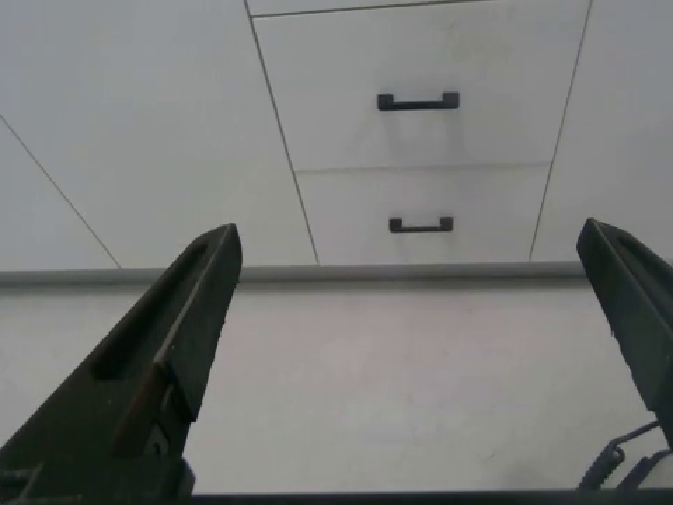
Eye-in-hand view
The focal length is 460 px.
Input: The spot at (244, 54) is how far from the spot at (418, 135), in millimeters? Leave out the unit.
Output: 239
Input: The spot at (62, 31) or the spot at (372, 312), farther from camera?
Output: spot at (372, 312)
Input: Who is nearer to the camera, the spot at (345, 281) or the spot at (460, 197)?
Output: spot at (460, 197)
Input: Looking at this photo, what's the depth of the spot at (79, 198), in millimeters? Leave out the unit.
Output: 773
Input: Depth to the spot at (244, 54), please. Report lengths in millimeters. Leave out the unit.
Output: 560
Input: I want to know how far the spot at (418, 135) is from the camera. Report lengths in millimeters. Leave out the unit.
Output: 614
